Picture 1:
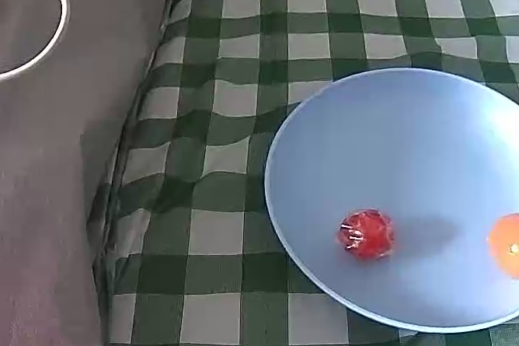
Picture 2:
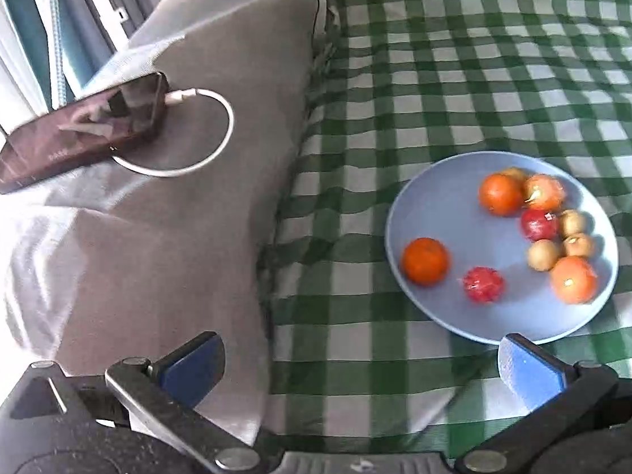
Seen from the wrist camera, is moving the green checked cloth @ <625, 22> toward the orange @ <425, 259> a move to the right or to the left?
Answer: left
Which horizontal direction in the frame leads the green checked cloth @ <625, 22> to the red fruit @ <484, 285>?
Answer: left
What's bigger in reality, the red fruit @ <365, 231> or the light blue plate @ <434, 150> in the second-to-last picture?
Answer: light blue plate
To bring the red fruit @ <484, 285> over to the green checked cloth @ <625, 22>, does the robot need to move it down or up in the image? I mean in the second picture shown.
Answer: up
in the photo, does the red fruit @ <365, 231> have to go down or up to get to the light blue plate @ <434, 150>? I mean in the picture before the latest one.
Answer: up
